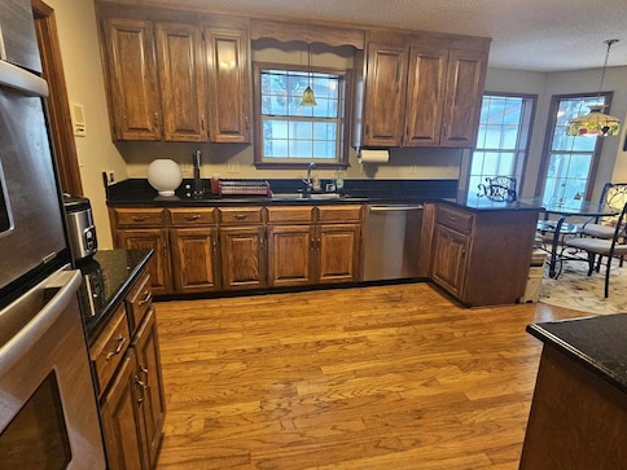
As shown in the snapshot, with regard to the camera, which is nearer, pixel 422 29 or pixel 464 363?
pixel 464 363

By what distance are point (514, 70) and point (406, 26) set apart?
2.73m

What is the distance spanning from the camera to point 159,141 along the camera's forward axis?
10.8ft

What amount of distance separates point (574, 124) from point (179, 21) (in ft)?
13.5

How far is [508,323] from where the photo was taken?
2.93 metres

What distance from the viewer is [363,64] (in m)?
3.39

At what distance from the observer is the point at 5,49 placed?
0.64 metres

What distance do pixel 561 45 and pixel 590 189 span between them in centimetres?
231

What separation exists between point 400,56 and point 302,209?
5.68ft

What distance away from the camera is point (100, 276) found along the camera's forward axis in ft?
4.37

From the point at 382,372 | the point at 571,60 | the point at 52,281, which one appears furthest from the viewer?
the point at 571,60

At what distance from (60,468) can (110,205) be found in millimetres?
2543

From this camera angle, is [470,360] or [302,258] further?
[302,258]

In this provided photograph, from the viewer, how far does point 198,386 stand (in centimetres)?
214

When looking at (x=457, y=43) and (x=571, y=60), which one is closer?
(x=457, y=43)

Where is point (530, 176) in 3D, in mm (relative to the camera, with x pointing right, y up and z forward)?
(3383, 905, 5508)

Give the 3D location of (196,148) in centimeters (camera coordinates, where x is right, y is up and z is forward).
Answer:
(-112, 84, 353)

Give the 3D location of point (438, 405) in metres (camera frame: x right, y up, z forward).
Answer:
(0.71, -0.96, 1.99)

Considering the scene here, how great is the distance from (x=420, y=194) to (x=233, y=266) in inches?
85.9

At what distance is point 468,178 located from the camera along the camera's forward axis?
5.04 m

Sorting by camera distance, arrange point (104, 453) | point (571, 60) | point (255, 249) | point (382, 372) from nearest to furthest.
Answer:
point (104, 453) < point (382, 372) < point (255, 249) < point (571, 60)

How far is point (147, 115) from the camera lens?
311 cm

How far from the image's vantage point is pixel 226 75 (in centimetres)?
317
